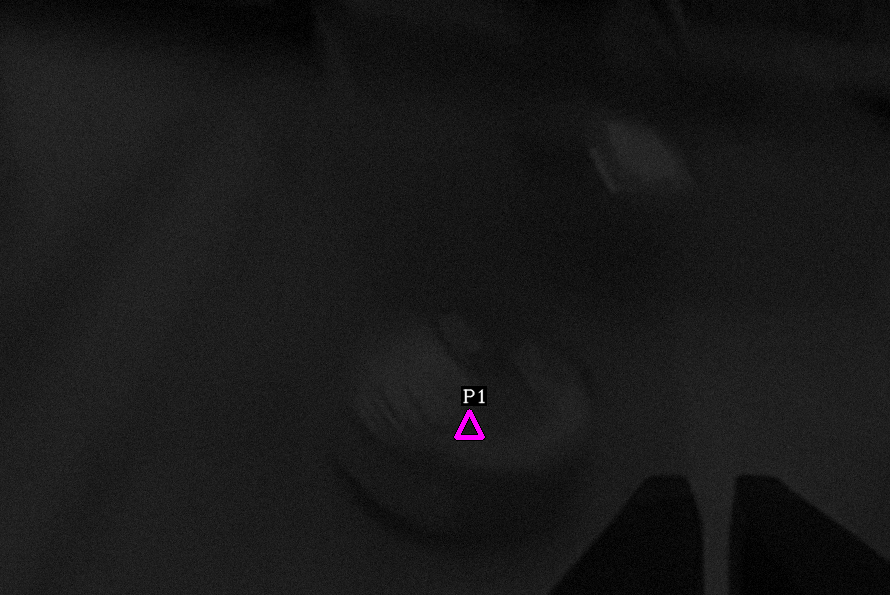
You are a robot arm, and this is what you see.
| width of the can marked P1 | 7.6 cm |
